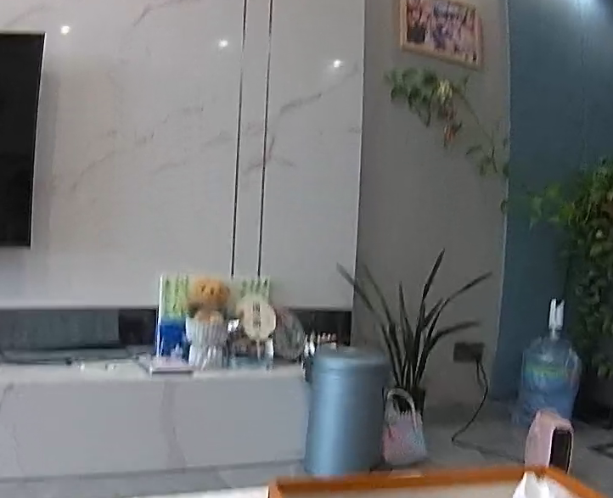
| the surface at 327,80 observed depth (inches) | 89.9 |
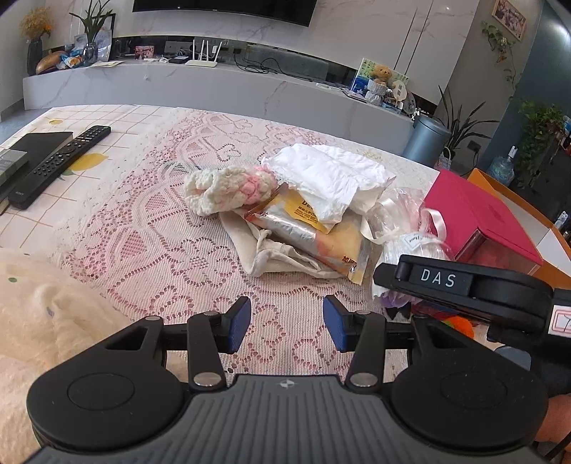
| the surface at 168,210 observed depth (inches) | 10.3 |
